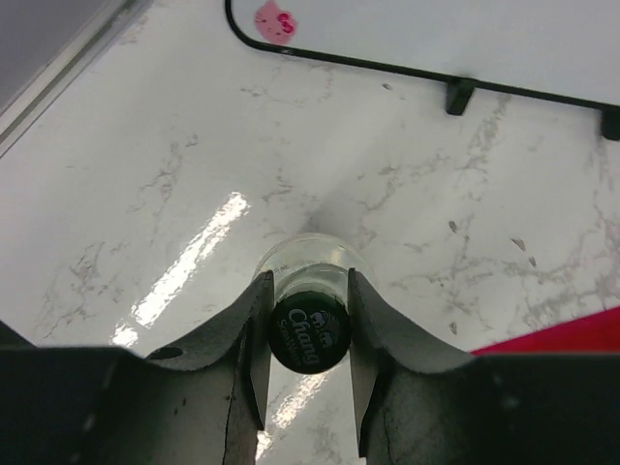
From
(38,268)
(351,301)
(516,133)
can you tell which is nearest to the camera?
(351,301)

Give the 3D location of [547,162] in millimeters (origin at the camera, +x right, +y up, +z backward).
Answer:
(200, 62, -324)

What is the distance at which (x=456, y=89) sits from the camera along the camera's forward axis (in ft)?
0.937

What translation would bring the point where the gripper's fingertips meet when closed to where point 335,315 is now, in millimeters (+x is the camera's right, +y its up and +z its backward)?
(7, -2, 51)

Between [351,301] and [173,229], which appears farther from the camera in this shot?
[173,229]

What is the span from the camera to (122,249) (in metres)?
0.284

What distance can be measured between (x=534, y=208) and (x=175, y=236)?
11.69 inches

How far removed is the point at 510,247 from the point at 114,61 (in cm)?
34.7

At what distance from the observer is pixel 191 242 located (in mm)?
290

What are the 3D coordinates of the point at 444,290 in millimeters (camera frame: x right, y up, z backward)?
(107, -47, -316)

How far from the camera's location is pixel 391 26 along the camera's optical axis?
0.258 meters

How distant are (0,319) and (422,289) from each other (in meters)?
0.322

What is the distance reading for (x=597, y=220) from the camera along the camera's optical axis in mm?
331

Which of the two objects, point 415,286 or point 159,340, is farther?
point 415,286

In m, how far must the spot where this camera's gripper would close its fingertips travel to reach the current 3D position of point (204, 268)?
0.165

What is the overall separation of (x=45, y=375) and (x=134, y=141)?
285mm

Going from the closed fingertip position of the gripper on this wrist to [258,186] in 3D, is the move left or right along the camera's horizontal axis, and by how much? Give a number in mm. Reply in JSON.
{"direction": "left", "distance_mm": 43}

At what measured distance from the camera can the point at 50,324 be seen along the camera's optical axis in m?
0.280

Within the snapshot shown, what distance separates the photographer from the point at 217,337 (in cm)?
8.2

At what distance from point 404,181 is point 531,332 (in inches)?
6.80

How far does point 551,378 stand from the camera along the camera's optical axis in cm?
3.3

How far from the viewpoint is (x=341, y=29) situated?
26.1 centimetres

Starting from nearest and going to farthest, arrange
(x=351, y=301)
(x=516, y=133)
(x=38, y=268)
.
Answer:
(x=351, y=301), (x=38, y=268), (x=516, y=133)

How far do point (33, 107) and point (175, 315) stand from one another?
18.6 cm

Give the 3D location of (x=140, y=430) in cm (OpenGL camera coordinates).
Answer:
(-1.4, -1.6, -3.0)

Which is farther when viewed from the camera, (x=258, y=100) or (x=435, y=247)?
(x=435, y=247)

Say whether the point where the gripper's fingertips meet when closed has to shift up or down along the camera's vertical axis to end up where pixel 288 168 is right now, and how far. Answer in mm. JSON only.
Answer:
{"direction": "up", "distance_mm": 70}
